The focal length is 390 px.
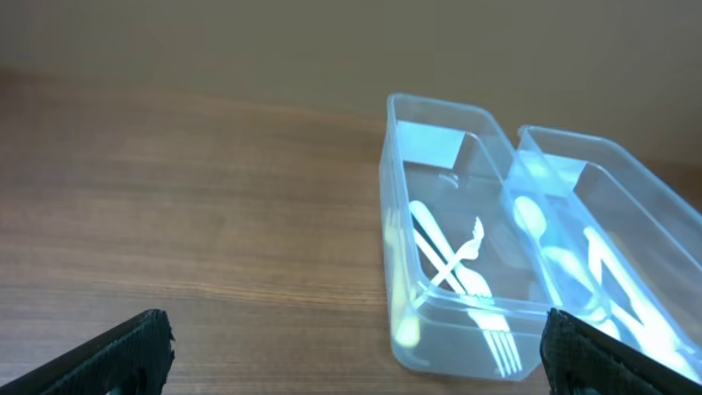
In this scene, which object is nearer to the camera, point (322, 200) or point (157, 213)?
point (157, 213)

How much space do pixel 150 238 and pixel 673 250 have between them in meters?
0.51

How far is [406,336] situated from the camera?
274mm

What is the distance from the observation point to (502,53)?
1.893 feet

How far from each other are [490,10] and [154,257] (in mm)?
525

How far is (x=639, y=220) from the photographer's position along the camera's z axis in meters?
0.42

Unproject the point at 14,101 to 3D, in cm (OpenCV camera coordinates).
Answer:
(-43.5, -12.5, 50.4)

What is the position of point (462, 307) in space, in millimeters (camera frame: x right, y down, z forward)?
(67, 66, 234)

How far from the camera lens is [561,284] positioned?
291 mm

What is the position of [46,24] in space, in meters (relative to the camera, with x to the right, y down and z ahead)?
(-0.420, -0.238, 0.534)

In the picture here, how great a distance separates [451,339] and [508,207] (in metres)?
0.23

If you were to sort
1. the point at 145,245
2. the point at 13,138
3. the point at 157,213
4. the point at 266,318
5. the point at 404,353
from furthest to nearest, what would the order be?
1. the point at 13,138
2. the point at 157,213
3. the point at 145,245
4. the point at 266,318
5. the point at 404,353

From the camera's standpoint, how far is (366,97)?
0.62m

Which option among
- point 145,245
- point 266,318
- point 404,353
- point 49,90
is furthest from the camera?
point 49,90

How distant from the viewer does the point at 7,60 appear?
56.1 centimetres

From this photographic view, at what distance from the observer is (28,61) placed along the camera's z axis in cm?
56.4

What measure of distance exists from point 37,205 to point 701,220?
2.041ft

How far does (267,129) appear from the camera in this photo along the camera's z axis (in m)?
0.55

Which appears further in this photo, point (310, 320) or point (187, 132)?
point (187, 132)

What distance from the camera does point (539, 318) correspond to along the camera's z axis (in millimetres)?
238

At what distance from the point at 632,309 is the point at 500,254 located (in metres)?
0.15

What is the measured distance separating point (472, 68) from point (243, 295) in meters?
0.47

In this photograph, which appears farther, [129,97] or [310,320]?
[129,97]
